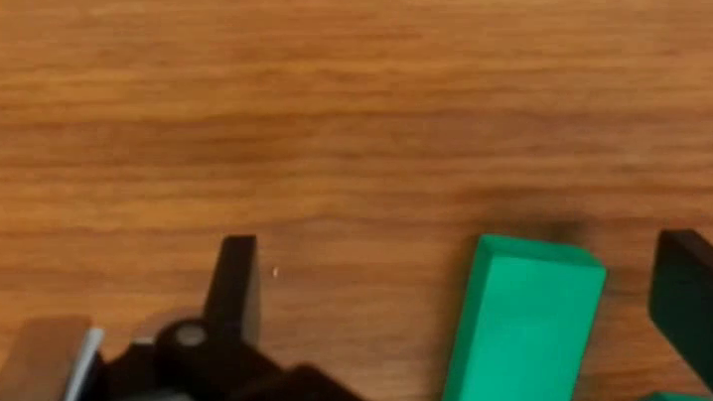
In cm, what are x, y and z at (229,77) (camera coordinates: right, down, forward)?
(-3.0, -2.9, 17.0)

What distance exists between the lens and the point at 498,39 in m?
0.172

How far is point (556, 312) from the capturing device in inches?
6.96

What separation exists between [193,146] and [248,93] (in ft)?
0.062

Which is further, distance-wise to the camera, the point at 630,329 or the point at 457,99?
the point at 630,329

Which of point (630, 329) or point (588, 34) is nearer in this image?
point (588, 34)

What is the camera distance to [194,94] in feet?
0.561

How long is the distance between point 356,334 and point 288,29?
81 millimetres

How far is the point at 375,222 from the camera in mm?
185

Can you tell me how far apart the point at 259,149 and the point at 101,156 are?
3.8cm

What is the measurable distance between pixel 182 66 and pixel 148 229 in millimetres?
42

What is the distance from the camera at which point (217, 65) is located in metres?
0.169

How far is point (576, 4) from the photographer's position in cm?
17.1

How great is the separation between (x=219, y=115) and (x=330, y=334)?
0.065 metres

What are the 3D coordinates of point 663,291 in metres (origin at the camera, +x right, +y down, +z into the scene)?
(0.066, 0.020, 0.160)

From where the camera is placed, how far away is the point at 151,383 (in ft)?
0.366

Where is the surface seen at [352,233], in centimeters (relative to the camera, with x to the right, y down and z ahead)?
(-0.1, 0.8, 18.5)

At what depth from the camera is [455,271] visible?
19.1 centimetres

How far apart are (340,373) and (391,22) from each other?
9.4 centimetres

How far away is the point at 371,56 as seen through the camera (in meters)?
0.171
